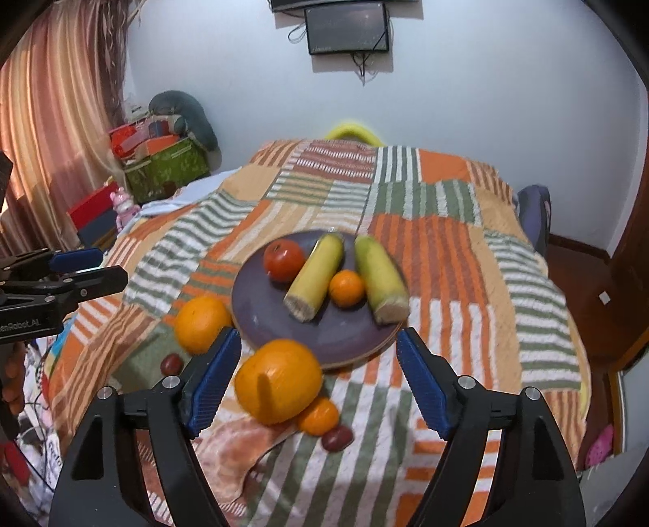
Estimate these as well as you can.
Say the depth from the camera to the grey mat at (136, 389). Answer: Can't see any grey mat.
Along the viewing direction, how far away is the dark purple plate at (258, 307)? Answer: 0.267 meters.
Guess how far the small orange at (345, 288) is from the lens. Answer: 0.251 meters.
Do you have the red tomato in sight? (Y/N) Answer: Y.
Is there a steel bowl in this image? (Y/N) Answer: N.
